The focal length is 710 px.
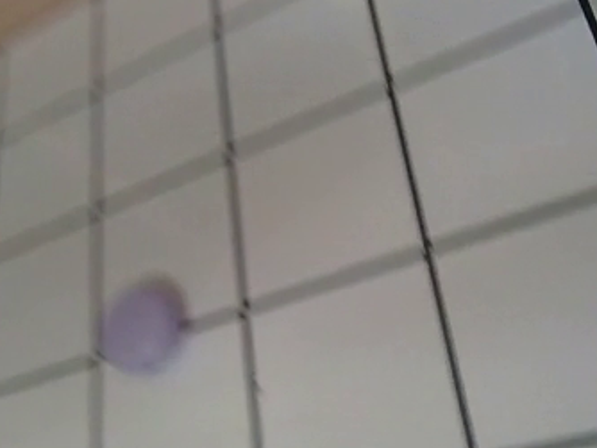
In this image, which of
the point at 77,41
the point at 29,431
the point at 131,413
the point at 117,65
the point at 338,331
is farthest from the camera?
the point at 77,41

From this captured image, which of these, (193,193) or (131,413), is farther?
(193,193)

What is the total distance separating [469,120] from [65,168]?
10.87 inches

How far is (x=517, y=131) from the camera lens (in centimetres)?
33.9

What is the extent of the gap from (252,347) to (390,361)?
75 millimetres

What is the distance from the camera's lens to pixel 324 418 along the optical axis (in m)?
0.32

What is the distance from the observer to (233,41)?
1.498 ft

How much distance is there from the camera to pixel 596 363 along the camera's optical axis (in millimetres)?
278

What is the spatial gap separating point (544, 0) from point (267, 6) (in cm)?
17.1

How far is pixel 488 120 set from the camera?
34.8cm

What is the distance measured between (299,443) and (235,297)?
0.291 ft

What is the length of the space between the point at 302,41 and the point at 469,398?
235mm

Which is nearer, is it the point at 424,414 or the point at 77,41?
the point at 424,414

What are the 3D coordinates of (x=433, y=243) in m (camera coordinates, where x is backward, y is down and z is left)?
(-0.333, 0.010, -0.063)

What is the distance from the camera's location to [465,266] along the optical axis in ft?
1.05

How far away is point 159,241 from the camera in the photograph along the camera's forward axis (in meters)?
0.41

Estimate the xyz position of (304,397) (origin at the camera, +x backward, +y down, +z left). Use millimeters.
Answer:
(-329, 82, -3)

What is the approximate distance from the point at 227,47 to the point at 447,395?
0.874ft

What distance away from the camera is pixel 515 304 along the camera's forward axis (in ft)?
0.99

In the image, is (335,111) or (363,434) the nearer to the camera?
(363,434)

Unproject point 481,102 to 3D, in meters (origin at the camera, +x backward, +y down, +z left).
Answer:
(-0.355, -0.059, -0.089)

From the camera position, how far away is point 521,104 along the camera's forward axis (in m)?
0.34

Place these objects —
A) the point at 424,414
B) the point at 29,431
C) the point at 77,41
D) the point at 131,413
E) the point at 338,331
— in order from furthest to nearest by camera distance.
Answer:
the point at 77,41 > the point at 29,431 > the point at 131,413 > the point at 338,331 > the point at 424,414
